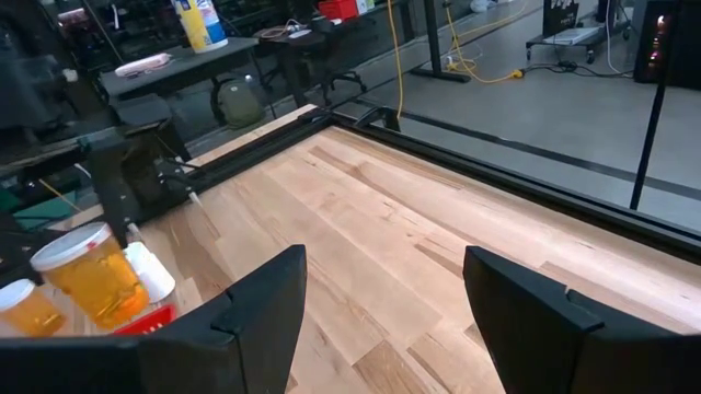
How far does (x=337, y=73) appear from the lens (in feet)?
11.955

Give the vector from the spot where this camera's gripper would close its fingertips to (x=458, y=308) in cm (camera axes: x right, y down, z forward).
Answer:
(8.2, 8.3, 21.6)

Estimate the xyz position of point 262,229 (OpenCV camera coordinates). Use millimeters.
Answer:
(-136, 46, 506)

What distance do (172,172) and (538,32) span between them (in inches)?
167.22

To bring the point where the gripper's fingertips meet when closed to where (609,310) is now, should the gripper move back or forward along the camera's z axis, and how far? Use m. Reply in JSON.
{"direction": "back", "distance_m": 0.043}

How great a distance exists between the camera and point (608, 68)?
9.077ft

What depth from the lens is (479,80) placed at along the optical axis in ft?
10.340

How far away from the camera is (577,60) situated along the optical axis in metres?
2.997

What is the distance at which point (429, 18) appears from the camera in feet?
10.773

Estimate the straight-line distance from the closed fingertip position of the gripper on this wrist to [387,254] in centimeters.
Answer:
29.9

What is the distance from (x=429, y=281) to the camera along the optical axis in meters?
0.359

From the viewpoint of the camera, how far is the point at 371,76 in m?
3.785

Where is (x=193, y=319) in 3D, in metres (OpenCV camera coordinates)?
(-0.029, 0.022, 0.063)

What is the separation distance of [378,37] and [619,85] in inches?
89.70

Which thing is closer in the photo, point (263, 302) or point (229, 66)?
point (263, 302)

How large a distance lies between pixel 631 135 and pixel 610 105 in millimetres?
418

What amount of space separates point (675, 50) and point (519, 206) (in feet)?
4.256

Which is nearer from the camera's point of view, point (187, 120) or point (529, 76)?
point (529, 76)

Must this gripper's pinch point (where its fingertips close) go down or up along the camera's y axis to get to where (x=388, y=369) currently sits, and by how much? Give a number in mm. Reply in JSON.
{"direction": "down", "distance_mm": 125}

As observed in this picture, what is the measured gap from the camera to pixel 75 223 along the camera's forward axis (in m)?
0.655

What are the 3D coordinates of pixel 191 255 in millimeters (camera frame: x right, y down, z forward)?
(-234, 82, 496)

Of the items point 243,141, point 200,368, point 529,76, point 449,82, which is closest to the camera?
point 200,368

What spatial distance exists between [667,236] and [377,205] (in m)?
0.304

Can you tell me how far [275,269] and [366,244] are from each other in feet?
1.127

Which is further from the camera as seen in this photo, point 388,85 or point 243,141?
point 388,85

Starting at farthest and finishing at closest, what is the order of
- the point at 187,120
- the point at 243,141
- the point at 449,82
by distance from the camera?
1. the point at 187,120
2. the point at 449,82
3. the point at 243,141

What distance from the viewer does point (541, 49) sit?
339.5 centimetres
